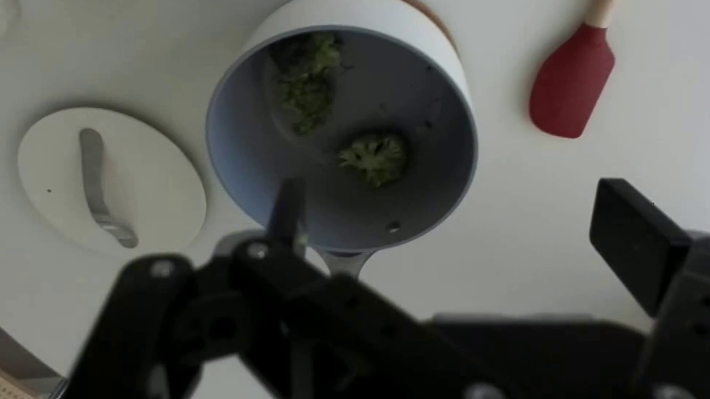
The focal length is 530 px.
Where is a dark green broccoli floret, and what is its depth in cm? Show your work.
Location: (374, 153)
Opposite edges: (339, 160), (408, 160)
Size in the image = 408 - 339 = 69 px
Real size ≈ 6.4 cm
Depth = focal length * real size / size in the image = 530 * 6.4 / 69 = 49.2 cm
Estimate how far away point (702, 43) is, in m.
0.450
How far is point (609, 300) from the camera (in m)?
0.619
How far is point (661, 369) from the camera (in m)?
0.074
